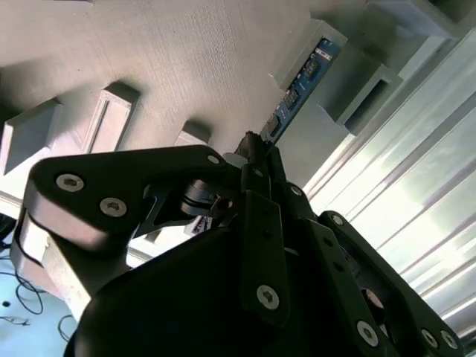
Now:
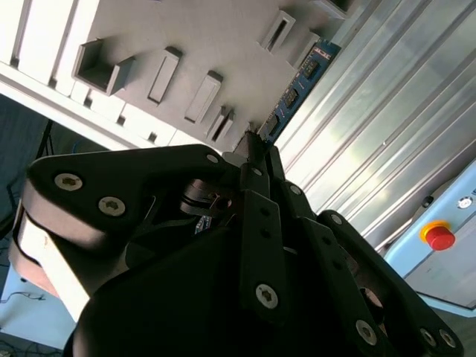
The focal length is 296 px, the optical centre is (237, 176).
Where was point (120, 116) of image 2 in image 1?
hidden
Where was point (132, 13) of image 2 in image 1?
[43, 24]
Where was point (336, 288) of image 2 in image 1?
on the gripper
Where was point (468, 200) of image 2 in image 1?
out of view
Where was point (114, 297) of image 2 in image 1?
on the gripper
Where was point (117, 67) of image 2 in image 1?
[10, 126]
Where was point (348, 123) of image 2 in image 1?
[411, 194]
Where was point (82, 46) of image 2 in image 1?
out of view
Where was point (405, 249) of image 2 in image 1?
out of view
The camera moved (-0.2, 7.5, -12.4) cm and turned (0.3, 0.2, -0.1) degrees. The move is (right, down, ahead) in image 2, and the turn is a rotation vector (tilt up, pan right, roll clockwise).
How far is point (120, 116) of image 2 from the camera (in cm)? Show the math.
In image 1: hidden, so can't triangulate
Estimated depth ≈ 33.7 cm
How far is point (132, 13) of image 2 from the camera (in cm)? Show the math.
In image 1: (43, 24)
Lens distortion: small
Without the rotation = (43, 24) rotated by (-0.3, -0.2, 0.1) degrees = (42, 25)
Parallax in x = 42 − 132 = -90 px
Pixels from centre = 42 − 237 = -195 px
Depth = (focal length × move right − pixels from centre × move ahead) ÷ parallax = (296 × (-0.2) − (-195) × (-12.4)) ÷ (-90) = (-59.2 − 2418) ÷ (-90) = -2477.2 ÷ (-90) = 27.5 cm
